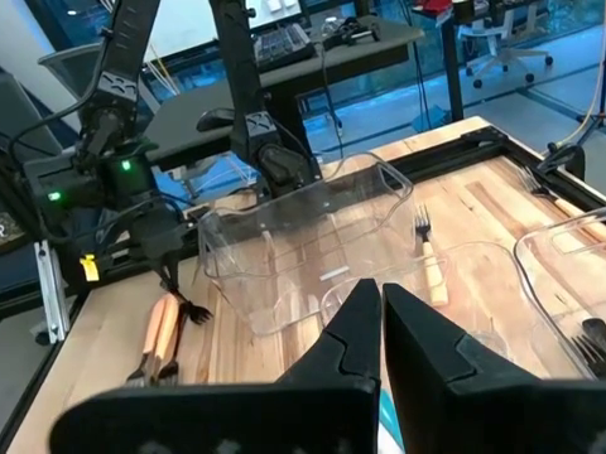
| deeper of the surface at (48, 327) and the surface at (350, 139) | surface at (350, 139) |
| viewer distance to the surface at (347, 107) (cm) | 363 |
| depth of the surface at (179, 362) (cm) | 51 |
